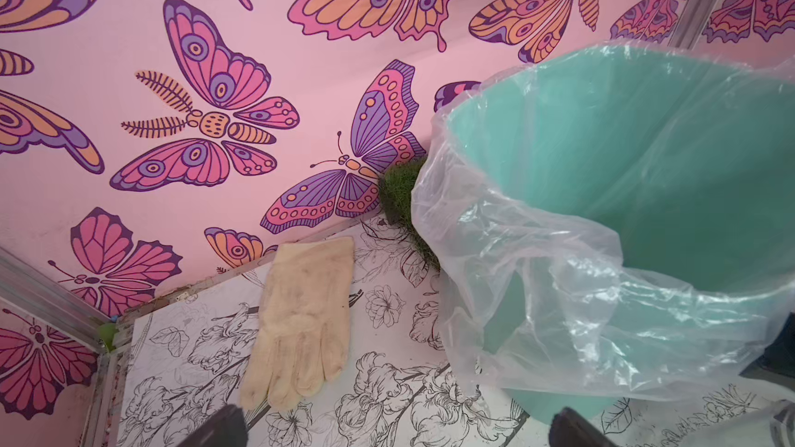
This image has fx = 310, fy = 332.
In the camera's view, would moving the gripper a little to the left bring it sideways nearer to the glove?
yes
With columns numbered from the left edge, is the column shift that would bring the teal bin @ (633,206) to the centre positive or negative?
negative
